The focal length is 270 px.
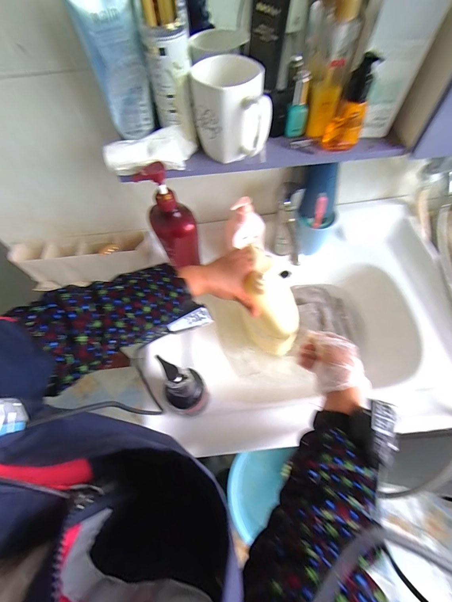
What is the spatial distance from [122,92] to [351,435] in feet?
1.720

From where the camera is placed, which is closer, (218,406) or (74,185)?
(218,406)

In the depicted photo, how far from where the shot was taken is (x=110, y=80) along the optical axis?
0.348 meters

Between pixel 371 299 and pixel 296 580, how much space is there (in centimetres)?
53.9

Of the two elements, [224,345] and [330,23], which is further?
[224,345]

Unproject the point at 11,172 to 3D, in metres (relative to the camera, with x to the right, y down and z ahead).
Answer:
(-0.394, -0.237, 0.490)

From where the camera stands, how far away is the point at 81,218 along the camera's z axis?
1.954 ft

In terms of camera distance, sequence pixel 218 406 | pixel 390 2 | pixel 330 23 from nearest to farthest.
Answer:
pixel 390 2
pixel 330 23
pixel 218 406

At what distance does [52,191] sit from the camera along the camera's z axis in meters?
0.539

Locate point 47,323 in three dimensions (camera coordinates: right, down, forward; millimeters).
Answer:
(-196, 25, 293)

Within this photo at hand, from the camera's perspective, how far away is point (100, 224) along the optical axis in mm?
611

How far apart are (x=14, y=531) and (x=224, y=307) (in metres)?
0.533

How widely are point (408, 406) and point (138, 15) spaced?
670 mm

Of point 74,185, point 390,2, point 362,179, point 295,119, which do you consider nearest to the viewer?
point 390,2

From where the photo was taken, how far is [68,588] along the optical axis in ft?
0.468

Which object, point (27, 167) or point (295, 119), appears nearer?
point (295, 119)

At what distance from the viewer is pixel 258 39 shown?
33.5cm

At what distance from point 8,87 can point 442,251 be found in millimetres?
766

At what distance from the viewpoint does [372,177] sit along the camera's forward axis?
0.587 meters

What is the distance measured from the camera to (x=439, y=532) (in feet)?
3.233

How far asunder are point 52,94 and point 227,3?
2.356 feet

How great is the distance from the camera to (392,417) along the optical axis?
304 millimetres

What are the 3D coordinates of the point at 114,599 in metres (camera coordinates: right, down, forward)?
(-0.060, 0.161, 0.144)
